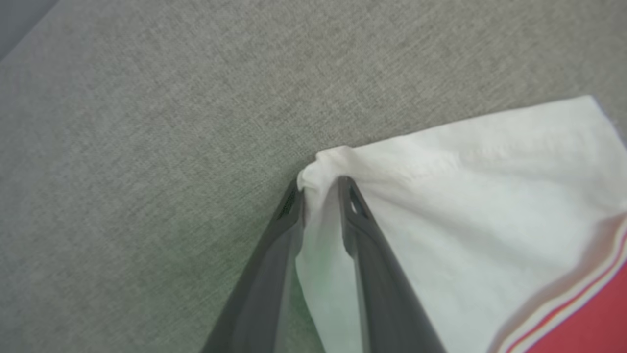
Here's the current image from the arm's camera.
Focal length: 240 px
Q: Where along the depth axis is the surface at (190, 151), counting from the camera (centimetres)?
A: 9.2 cm
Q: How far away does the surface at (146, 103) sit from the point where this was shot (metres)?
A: 0.091 m
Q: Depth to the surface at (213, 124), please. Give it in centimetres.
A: 9.1 cm
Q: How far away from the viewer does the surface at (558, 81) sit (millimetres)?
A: 89 mm
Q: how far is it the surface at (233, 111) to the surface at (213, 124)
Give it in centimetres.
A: 0.9 cm
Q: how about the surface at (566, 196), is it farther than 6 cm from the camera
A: yes
